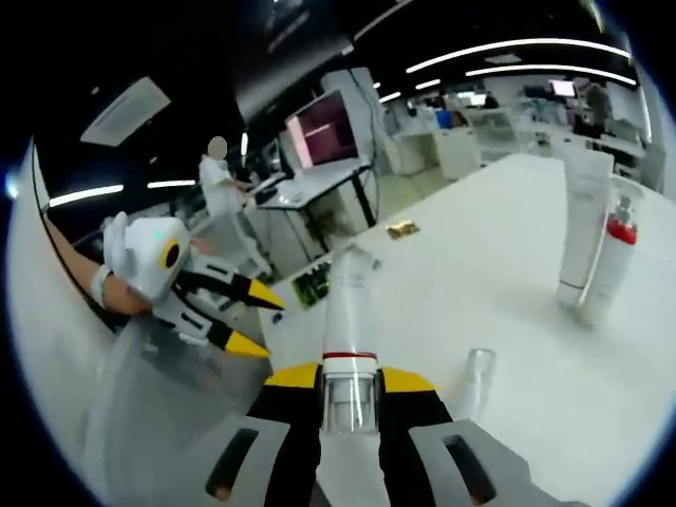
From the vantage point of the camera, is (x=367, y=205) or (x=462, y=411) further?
(x=367, y=205)

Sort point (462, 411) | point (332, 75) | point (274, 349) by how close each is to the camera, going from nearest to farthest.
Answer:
1. point (462, 411)
2. point (274, 349)
3. point (332, 75)

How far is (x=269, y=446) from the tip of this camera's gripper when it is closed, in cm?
9.1

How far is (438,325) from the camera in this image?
251mm

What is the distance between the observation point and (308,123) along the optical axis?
629mm

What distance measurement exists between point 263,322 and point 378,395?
0.337m

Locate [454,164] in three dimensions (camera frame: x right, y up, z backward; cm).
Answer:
(124.1, 120.9, -230.6)

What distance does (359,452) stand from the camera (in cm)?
15.6

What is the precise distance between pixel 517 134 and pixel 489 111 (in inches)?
10.95

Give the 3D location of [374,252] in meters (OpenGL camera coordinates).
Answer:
(0.045, 0.022, -0.439)

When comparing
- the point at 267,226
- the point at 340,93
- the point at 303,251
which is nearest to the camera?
the point at 340,93

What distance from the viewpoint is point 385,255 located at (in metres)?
0.419

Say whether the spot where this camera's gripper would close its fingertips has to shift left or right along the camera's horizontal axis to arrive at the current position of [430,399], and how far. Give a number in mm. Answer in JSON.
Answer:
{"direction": "right", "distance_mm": 19}

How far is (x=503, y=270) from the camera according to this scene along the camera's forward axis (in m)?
0.276

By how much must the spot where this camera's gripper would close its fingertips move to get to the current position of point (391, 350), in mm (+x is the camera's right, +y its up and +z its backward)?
(35, -46, -121)

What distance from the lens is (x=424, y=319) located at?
0.877ft

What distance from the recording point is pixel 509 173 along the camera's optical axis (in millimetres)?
559

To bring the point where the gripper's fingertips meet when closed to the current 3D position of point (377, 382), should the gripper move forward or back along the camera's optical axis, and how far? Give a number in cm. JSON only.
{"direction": "back", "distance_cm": 3.2}

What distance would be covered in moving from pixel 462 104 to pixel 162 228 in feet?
15.260

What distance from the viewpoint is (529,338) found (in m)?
0.180

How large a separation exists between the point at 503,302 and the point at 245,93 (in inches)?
38.50

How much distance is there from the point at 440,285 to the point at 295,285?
0.903 ft

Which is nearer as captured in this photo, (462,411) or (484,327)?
(462,411)

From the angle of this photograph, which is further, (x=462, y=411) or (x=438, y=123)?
(x=438, y=123)

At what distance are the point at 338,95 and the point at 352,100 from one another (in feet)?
0.144

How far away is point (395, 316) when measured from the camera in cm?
28.9

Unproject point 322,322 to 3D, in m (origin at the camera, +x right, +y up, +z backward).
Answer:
(-0.044, -0.088, -0.328)
